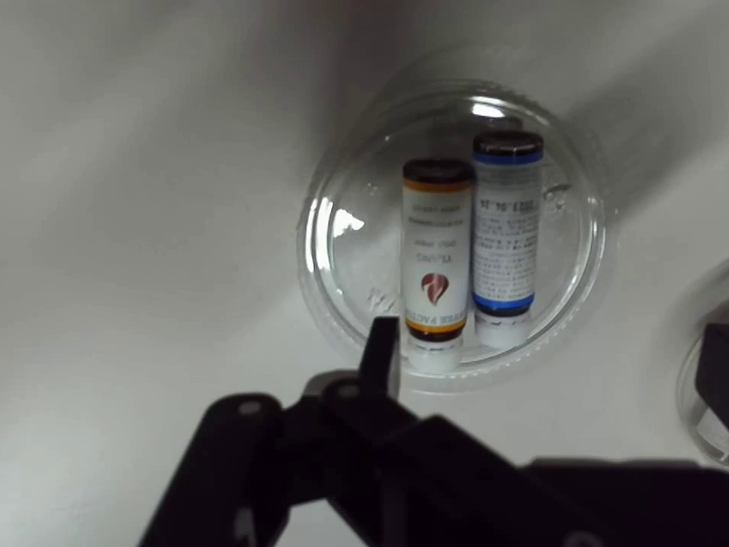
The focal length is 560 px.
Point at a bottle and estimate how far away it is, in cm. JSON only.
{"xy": [436, 194], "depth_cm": 18.4}
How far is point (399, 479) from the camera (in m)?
0.092
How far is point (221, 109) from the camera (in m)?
0.190
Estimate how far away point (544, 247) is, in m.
0.224
